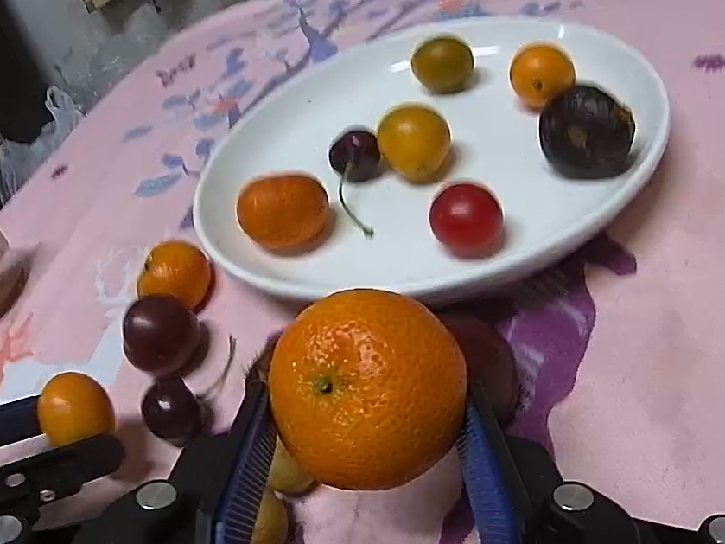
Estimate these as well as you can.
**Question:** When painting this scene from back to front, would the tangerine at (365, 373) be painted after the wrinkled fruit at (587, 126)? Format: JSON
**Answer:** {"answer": "yes"}

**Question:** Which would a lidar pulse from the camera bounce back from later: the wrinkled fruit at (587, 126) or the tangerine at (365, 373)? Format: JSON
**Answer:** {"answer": "the wrinkled fruit"}

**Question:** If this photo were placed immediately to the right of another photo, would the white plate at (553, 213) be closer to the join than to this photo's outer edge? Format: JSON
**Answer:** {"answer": "no"}

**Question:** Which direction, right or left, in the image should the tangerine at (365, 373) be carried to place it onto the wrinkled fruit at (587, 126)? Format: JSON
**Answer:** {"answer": "right"}

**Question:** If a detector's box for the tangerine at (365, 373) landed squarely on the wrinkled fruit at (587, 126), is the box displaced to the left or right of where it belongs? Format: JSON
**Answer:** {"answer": "right"}

